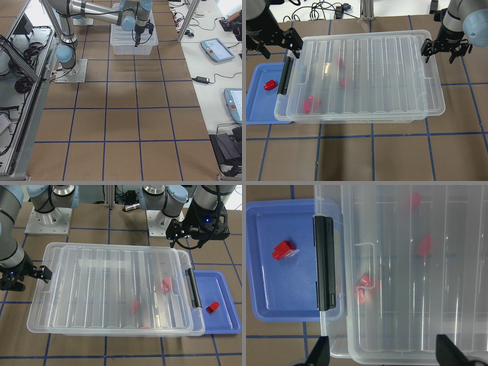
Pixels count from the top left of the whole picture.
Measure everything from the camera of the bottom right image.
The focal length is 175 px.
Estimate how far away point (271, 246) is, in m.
0.484
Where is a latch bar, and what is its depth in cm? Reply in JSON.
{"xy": [325, 273], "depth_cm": 31.8}
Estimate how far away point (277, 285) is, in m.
0.502
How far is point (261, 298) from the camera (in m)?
0.498
